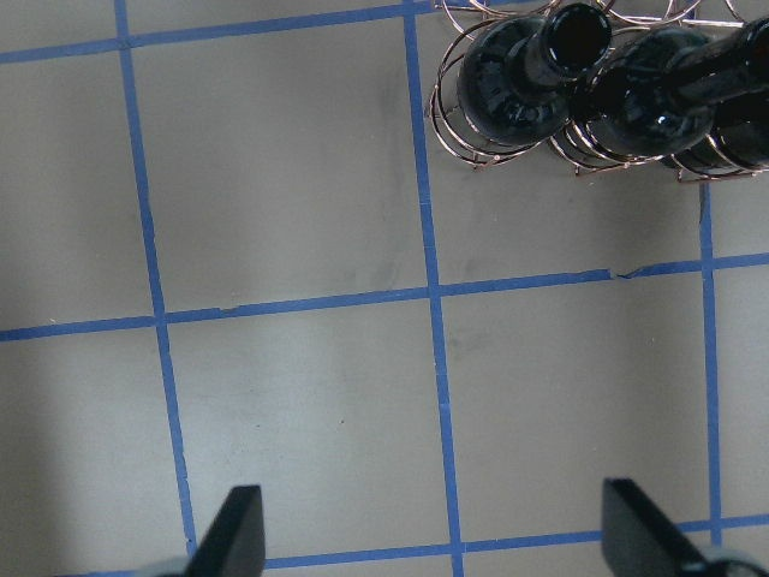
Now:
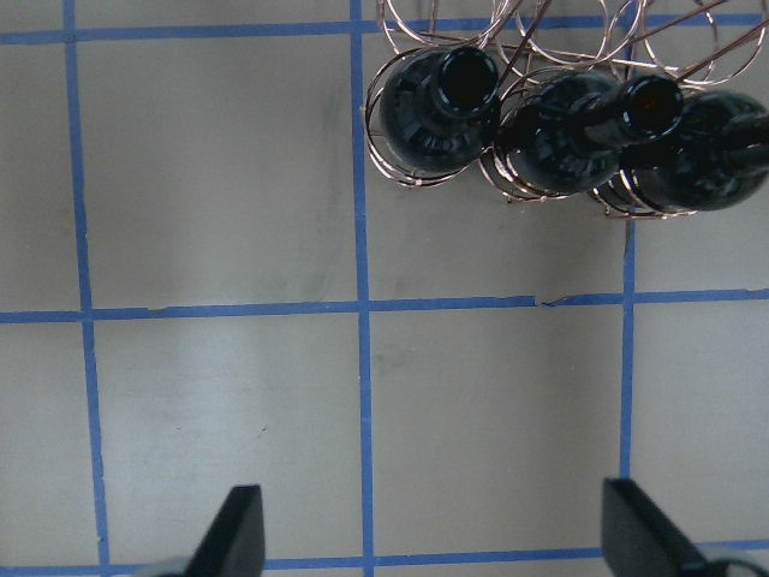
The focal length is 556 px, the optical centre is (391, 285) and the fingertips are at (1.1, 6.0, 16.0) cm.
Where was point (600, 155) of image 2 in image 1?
[696, 112]
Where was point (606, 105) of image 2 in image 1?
[719, 55]
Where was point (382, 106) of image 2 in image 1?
[461, 81]
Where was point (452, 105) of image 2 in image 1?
[561, 63]
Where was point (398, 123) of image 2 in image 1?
[481, 95]
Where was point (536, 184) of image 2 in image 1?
[618, 149]
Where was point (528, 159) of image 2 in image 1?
[615, 123]
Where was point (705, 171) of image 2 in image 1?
out of view
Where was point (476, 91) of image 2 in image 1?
[590, 47]
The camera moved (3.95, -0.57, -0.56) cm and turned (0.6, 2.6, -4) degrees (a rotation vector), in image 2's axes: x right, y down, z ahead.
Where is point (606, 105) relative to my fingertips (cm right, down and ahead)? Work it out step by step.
In image 1: (719, 55)
Lens distortion: small
Corrected for the turn = (719, 55) rotated by (-0.6, -2.6, 4) degrees = (699, 89)
Shift in x = 699 - 606 = 93 px
Pixels from centre = 699 - 391 = 308 px
Depth = (focal length * move right - pixels from centre * move ahead) / shift = (556 * 3.95 - 308 * (-0.56)) / 93 = (2196.2 - (-172.48)) / 93 = 2368.68 / 93 = 25.5 cm
Right of the camera = (x - centre x) * depth / focal length = (606 - 391) * 25.5 / 556 = 9.9 cm
Down from the camera = (y - centre y) * depth / focal length = (105 - 285) * 25.5 / 556 = -8.3 cm
Offset = (right, down, depth) - fingertips = (9.9, -8.3, 25.5) - (1.1, 6.0, 16.0) = (8.8, -14.3, 9.5) cm
Between the fingers? no
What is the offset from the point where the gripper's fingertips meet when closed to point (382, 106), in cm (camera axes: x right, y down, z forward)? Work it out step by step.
In image 1: (461, 81)
Lens distortion: small
Corrected for the turn = (461, 81) rotated by (-0.6, -2.6, 4) degrees = (449, 93)
Shift in x = 449 - 382 = 67 px
Pixels from centre = 449 - 391 = 58 px
Depth = (focal length * move right - pixels from centre * move ahead) / shift = (556 * 3.95 - 58 * (-0.56)) / 67 = (2196.2 - (-32.48)) / 67 = 2228.68 / 67 = 33.3 cm
Right of the camera = (x - centre x) * depth / focal length = (382 - 391) * 33.3 / 556 = -0.5 cm
Down from the camera = (y - centre y) * depth / focal length = (106 - 285) * 33.3 / 556 = -10.7 cm
Offset = (right, down, depth) - fingertips = (-0.5, -10.7, 33.3) - (1.1, 6.0, 16.0) = (-1.6, -16.7, 17.3) cm
Between the fingers? no
